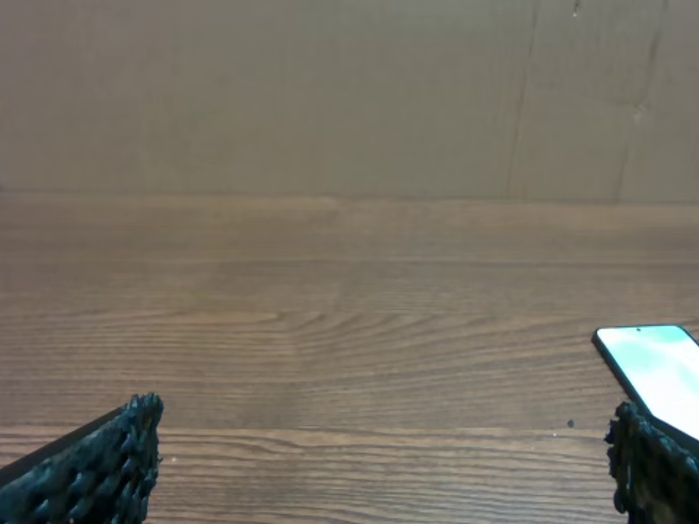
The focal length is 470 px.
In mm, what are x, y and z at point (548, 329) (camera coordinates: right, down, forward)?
(164, 56, 377)

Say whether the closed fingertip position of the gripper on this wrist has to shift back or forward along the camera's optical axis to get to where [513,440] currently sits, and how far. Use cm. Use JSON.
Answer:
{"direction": "forward", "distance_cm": 19.1}

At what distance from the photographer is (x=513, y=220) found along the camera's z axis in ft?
1.819

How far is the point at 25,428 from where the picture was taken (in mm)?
314

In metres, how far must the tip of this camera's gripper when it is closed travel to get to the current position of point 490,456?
0.215

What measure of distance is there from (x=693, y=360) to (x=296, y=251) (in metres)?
0.367

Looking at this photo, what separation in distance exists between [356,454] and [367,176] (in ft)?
1.308

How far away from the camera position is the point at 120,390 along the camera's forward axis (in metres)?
0.338

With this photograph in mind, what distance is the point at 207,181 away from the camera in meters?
0.634

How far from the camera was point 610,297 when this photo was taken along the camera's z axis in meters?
0.412

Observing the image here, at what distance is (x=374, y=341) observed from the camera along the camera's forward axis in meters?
0.373

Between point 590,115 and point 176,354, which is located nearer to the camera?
point 176,354

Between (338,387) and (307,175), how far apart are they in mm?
351

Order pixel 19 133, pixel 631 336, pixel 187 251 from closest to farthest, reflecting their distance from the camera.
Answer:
pixel 631 336 → pixel 187 251 → pixel 19 133

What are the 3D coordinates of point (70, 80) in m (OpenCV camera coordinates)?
(-0.326, -0.214, 0.586)

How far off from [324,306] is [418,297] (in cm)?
8.5

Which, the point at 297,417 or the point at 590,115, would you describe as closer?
the point at 297,417

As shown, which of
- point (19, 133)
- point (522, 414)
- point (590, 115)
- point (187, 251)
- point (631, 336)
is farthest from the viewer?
point (19, 133)

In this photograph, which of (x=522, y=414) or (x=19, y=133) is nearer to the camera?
(x=522, y=414)

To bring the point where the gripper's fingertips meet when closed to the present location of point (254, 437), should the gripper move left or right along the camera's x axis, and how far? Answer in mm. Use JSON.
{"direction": "left", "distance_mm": 66}

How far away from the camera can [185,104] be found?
1.927ft

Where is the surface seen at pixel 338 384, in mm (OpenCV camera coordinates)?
(-7, 86, 335)

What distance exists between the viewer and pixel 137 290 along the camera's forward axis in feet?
1.463

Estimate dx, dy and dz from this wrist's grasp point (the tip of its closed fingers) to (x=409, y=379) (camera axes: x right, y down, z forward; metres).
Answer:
(0.036, 0.050, 0.241)

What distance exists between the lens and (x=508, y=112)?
0.558m

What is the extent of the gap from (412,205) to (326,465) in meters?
0.379

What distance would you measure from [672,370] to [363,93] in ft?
1.403
